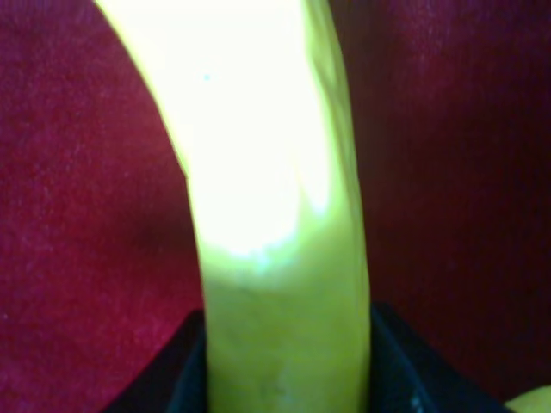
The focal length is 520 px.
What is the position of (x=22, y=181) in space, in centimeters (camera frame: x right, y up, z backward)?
(-6.3, 0.7, -12.9)

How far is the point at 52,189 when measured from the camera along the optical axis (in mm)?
128

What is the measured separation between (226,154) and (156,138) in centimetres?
4.5

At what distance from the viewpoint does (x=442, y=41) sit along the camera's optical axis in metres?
0.113

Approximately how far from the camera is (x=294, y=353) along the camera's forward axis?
0.087 m

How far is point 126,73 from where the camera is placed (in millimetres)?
123

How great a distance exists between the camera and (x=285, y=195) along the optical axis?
0.084 metres

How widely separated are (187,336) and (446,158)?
0.216 feet

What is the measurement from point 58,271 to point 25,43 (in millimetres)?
56

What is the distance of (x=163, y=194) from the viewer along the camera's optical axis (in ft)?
0.406

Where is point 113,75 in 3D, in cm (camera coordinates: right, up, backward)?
(-3.9, 3.2, -12.4)

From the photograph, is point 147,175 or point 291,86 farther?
point 147,175

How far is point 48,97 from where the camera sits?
127 mm

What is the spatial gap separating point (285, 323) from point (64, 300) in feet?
0.223

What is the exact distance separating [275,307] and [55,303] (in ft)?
0.227

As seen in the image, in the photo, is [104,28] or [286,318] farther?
[104,28]

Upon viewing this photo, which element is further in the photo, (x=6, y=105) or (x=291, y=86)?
(x=6, y=105)

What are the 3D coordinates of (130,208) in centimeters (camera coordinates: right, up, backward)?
(-3.6, 0.0, -12.5)

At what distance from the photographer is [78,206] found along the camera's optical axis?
0.127 meters

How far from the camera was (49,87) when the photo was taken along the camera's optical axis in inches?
5.00

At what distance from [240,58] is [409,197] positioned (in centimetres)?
5.2
